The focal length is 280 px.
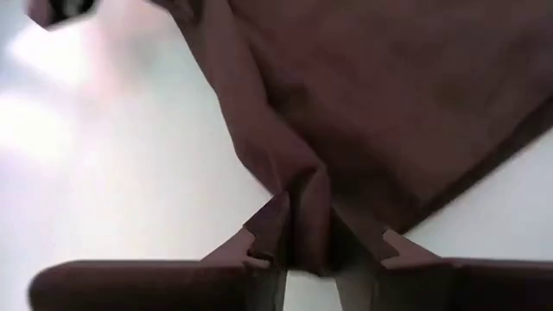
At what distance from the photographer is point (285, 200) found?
9.3 centimetres

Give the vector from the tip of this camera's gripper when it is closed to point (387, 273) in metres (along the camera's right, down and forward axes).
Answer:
(0.010, 0.005, -0.055)

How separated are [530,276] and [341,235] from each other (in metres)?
0.050

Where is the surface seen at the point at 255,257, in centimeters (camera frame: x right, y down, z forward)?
(-0.6, 2.1, 5.9)

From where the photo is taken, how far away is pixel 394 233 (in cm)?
7.0

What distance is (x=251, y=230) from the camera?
7.2cm

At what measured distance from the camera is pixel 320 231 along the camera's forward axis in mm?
93

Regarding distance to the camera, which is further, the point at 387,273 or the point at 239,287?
the point at 387,273

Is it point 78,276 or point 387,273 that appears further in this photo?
point 387,273

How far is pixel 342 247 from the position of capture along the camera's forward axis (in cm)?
8.0

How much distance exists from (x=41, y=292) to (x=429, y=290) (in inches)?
2.07

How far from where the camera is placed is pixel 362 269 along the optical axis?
67 mm

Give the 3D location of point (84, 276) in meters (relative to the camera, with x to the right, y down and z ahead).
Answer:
(-0.024, 0.015, 0.033)

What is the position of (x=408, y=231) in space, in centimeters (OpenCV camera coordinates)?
(6.2, 3.7, 13.6)

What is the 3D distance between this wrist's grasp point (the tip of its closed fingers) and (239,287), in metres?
0.077

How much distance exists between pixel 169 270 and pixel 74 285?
0.012 meters

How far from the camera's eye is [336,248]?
8.6 cm

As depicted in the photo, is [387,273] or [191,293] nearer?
[191,293]

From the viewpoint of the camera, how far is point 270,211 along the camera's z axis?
0.277 ft

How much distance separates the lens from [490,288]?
3.4cm
